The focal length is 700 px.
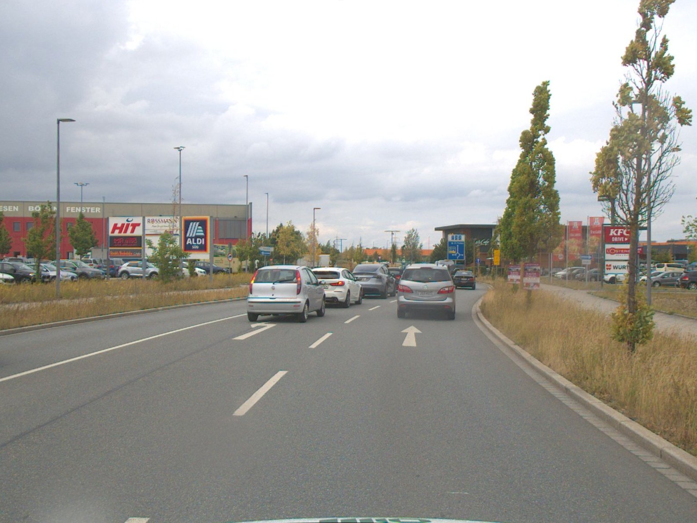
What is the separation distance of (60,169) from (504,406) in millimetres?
25837

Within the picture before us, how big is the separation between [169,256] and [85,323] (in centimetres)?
2100

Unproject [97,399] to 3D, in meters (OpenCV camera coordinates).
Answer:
(-2.82, 1.47, 7.85)

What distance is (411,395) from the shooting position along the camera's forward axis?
846cm

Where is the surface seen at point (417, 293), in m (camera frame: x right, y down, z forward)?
(2.02, 0.89, 20.50)

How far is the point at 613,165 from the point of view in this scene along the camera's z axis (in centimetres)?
1128

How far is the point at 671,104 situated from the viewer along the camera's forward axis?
1076 centimetres

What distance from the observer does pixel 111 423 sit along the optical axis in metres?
6.66

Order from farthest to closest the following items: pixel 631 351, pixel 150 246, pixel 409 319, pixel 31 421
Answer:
pixel 150 246, pixel 409 319, pixel 631 351, pixel 31 421

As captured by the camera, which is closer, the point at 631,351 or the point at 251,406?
the point at 251,406

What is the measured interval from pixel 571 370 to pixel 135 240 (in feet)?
141

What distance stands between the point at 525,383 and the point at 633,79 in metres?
4.75

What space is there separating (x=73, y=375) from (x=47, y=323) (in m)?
9.47

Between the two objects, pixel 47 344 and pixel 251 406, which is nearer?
pixel 251 406

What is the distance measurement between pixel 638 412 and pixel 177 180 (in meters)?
39.4

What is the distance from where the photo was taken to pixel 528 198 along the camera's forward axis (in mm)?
22920

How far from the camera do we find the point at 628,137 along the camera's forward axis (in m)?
10.6

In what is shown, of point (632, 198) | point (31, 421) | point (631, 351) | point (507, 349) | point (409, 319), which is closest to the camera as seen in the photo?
point (31, 421)

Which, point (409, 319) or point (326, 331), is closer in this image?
point (326, 331)

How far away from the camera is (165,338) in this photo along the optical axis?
47.6 feet

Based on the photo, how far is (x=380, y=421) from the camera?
6.97 meters

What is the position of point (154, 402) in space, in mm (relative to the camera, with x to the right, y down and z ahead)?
(-2117, 1463, 7644)

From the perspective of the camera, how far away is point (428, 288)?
20351 millimetres
